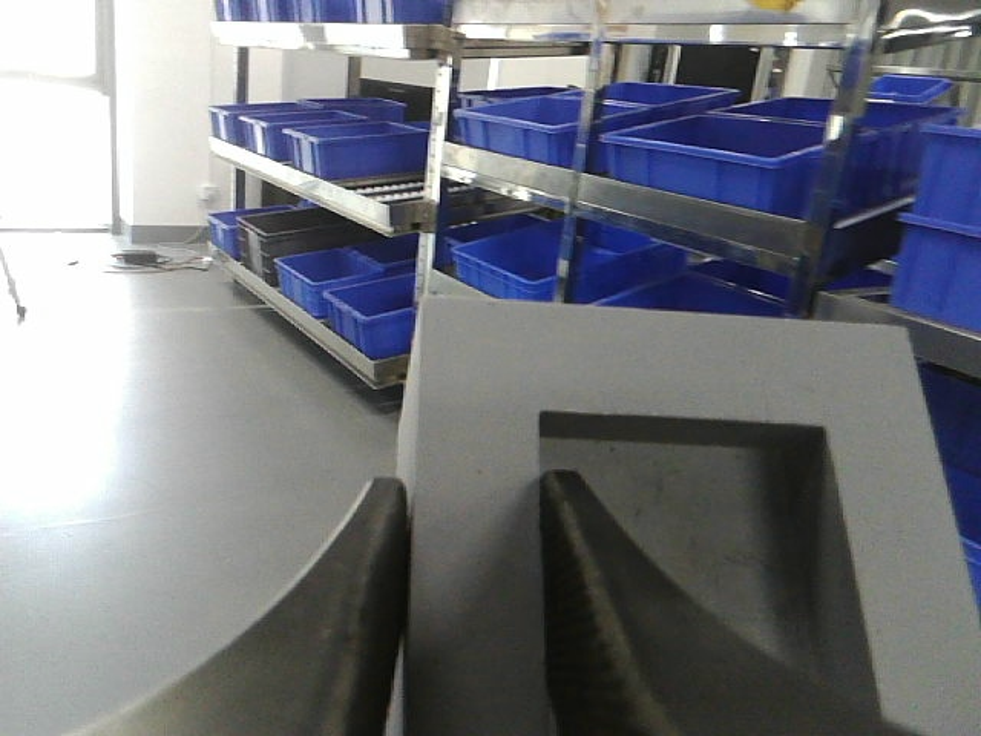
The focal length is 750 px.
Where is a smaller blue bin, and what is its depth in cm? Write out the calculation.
Position in the image: (304, 279)
Opposite edges: (281, 291), (381, 273)
Size in the image = sqrt((381 - 281)^2 + (291 - 273)^2) = 102 px
True size ≈ 43.9 cm
Depth = focal length * true size / size in the image = 750 * 43.9 / 102 = 322.8 cm
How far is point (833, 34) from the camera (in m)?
1.344
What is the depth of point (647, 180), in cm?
166.9
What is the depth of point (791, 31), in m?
1.404
